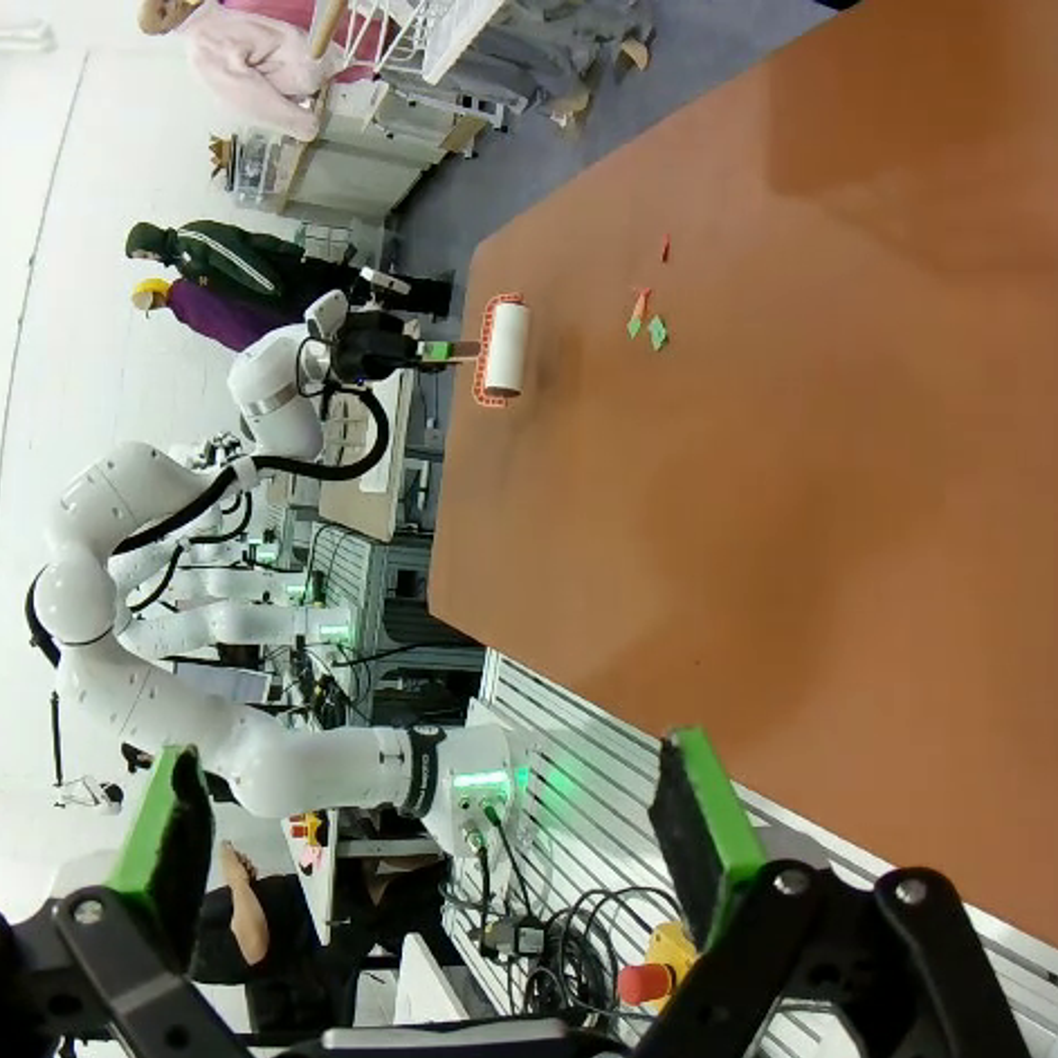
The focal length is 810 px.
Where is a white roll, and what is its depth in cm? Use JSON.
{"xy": [511, 315], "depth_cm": 93.2}
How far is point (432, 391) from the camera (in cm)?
229.1
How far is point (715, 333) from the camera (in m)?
0.67
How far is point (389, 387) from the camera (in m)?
2.16
